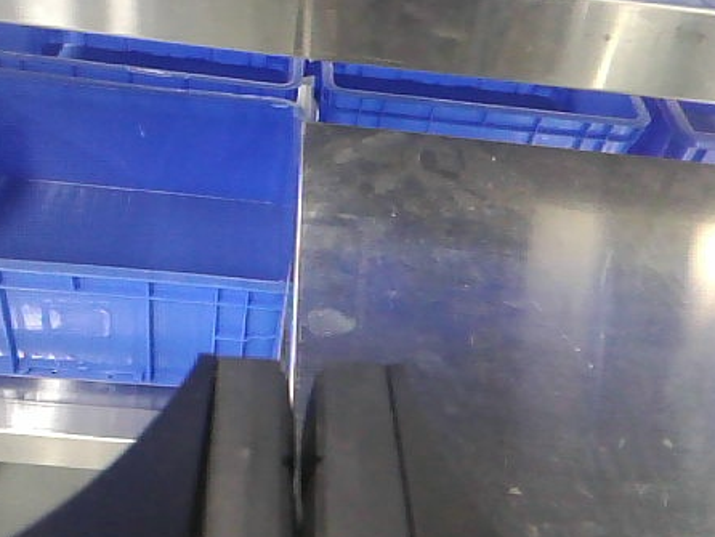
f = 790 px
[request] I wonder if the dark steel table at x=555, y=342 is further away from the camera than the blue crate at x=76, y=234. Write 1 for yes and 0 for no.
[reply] 0
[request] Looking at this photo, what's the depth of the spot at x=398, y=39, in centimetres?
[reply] ~47.2 centimetres
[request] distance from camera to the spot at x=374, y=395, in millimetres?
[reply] ~109 millimetres
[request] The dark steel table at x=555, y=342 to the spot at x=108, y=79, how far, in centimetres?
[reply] ~74.8 centimetres
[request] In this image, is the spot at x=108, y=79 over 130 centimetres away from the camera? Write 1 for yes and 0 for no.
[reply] 0
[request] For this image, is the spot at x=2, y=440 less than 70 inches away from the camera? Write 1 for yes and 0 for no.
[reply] 1
